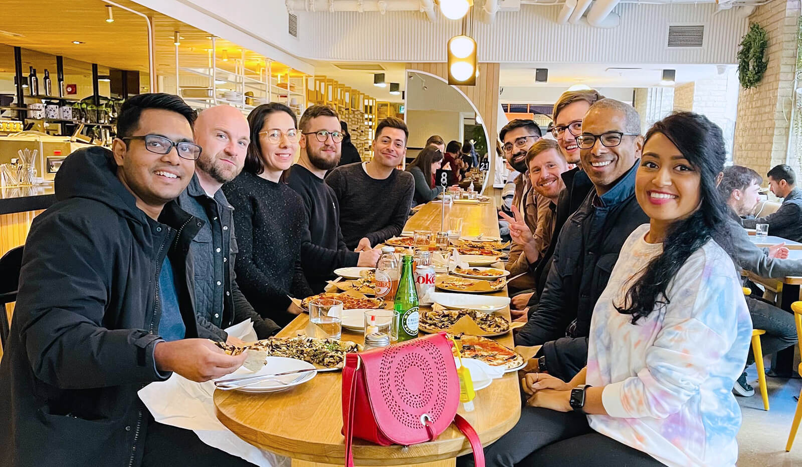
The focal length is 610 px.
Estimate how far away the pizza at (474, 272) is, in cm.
293.5
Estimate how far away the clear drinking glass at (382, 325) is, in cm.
184.5
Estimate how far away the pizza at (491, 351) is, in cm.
177.3
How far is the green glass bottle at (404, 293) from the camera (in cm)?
194.6
